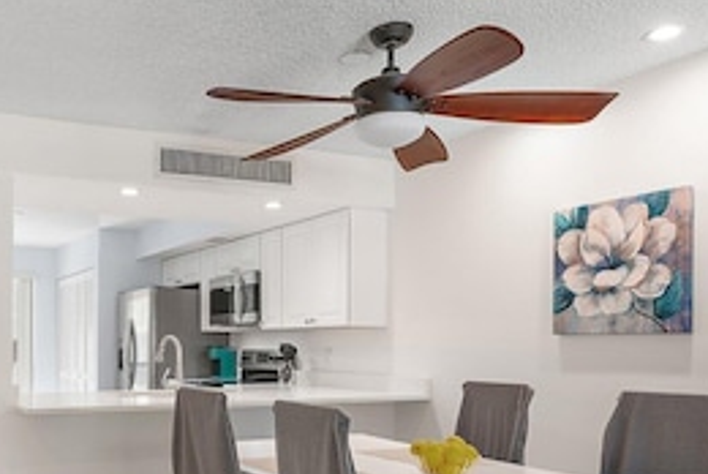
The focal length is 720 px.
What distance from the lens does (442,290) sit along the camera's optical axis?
4638 mm

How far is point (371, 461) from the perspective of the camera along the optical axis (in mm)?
2835

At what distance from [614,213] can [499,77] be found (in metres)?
0.82

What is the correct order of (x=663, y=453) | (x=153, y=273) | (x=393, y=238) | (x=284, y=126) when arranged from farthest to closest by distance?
(x=153, y=273)
(x=393, y=238)
(x=284, y=126)
(x=663, y=453)

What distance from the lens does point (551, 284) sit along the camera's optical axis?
4072 millimetres

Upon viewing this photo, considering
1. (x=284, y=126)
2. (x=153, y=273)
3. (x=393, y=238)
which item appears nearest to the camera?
(x=284, y=126)

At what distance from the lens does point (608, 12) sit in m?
3.16

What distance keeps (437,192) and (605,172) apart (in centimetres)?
106

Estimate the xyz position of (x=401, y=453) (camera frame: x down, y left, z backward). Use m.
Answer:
(0.91, -0.18, -3.08)

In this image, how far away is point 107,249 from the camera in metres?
6.95

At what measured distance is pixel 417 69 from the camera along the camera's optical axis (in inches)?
92.8

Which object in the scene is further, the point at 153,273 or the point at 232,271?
the point at 153,273

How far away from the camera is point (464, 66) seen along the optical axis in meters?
2.29

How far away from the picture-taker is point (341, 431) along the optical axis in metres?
1.73

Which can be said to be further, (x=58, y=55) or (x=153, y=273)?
(x=153, y=273)

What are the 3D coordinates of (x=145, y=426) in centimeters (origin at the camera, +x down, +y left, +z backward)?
(106, 116, -382)

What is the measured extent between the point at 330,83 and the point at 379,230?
5.17ft

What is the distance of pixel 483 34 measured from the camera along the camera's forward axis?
6.83 ft

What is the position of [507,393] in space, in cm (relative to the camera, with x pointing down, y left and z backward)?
(68, -60, -326)

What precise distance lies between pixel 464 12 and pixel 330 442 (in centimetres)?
183

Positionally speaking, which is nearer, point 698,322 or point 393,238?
point 698,322

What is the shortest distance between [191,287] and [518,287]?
3097 millimetres

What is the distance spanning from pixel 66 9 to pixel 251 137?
6.09ft
